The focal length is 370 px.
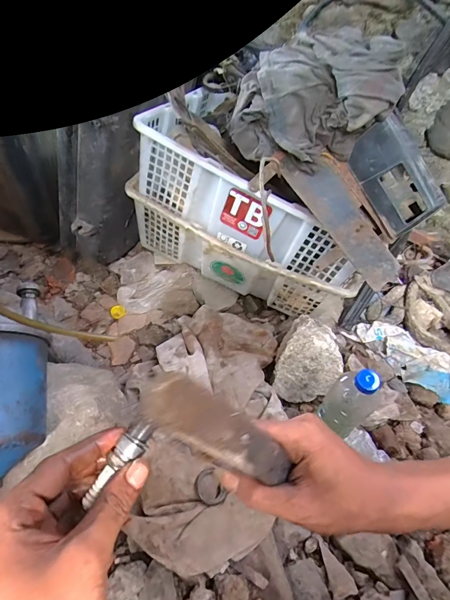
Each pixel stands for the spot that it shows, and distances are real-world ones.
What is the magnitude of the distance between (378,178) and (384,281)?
0.519ft

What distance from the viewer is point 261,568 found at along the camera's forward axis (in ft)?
1.70

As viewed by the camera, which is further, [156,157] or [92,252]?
[92,252]

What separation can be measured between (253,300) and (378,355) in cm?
28.6

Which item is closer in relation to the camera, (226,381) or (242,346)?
(226,381)

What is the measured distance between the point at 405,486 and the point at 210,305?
54.8 cm

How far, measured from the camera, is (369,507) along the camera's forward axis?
0.26 m

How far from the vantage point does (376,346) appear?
0.74m

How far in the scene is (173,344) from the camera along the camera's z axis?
0.66 m

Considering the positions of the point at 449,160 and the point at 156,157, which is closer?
the point at 156,157

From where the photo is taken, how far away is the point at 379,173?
0.54 metres

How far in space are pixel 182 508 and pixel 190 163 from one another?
53.3 centimetres

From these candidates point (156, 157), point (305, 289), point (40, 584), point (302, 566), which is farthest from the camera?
point (305, 289)

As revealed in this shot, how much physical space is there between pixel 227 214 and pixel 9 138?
0.41 m

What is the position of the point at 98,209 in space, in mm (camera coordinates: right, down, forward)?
(-239, -171, 690)

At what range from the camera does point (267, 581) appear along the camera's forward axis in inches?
20.01

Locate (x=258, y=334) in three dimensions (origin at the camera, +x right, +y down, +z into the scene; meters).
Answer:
(0.068, 0.071, 0.743)

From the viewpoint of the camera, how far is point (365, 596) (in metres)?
0.50

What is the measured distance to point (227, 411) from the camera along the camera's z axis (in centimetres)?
21.4

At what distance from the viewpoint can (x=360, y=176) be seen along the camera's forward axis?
56.0 centimetres

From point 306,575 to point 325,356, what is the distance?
0.33 meters

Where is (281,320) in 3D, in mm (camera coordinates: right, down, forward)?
(127, 46, 822)

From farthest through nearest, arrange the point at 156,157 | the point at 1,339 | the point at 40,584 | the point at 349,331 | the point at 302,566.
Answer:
the point at 349,331 → the point at 156,157 → the point at 302,566 → the point at 1,339 → the point at 40,584
